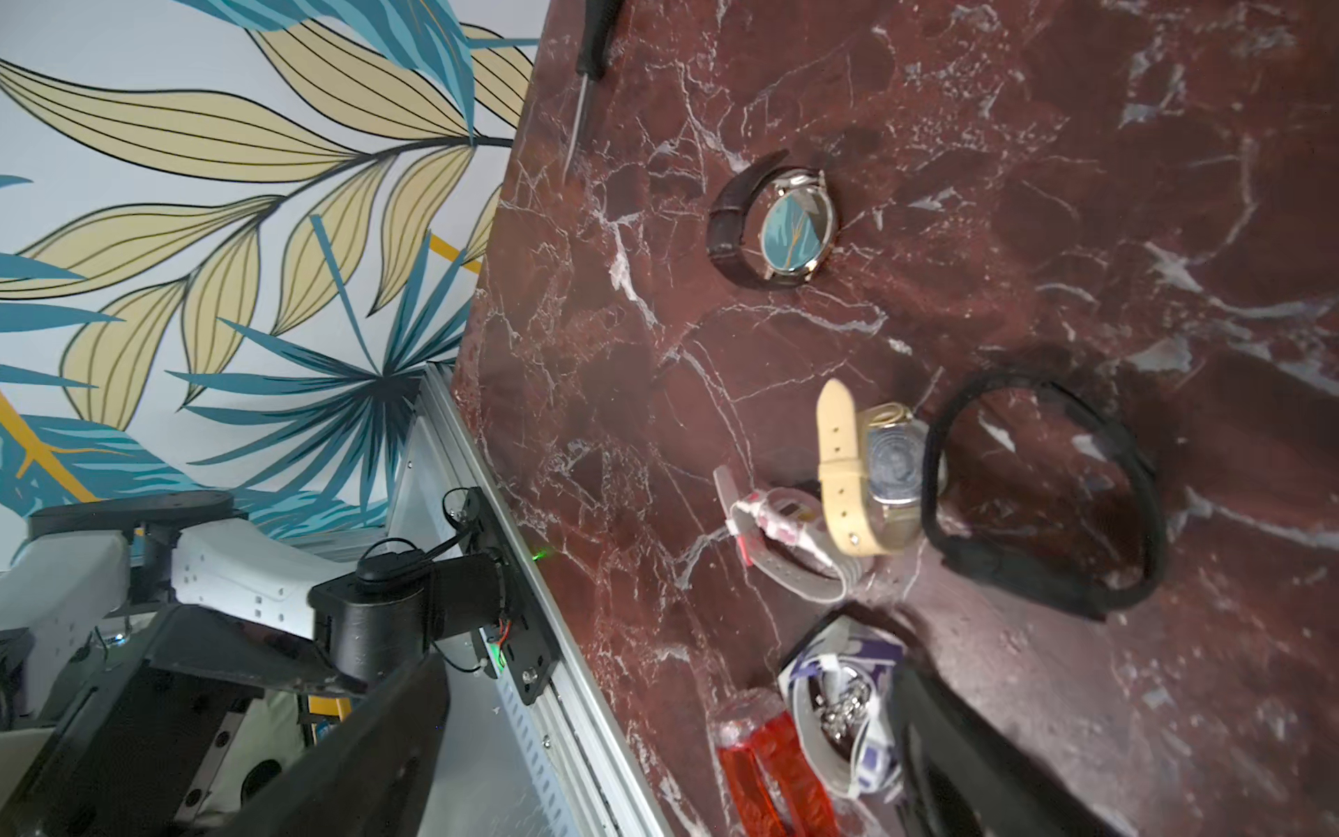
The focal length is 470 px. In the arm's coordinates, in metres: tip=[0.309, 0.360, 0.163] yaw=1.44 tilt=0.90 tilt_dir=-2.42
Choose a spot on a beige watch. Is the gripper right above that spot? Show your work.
Beige watch: pixel (872, 513)
Going straight down, the gripper lands at: (901, 561)
Error right in the picture ≈ 0.010 m, after correcting for the viewing angle (in raw pixels, the point is left of the landing spot)
Error up in the picture ≈ 0.025 m
Picture right, in the arm's axes = (cos(yaw), sin(yaw)) = (cos(1.44), sin(1.44)) = (0.130, 0.991)
Picture up, in the arm's axes = (-sin(yaw), cos(yaw)) = (-0.991, 0.130)
Move = error right * picture right + error up * picture up = 0.010 * (0.130, 0.991) + 0.025 * (-0.991, 0.130) = (-0.023, 0.013) m
New position = tip + move = (0.309, 0.360) + (-0.023, 0.013) = (0.286, 0.373) m
Length of the move = sqrt((-0.023)^2 + 0.013^2) = 0.026 m
Lined up (within 0.02 m)? 0.026 >= 0.02, so no
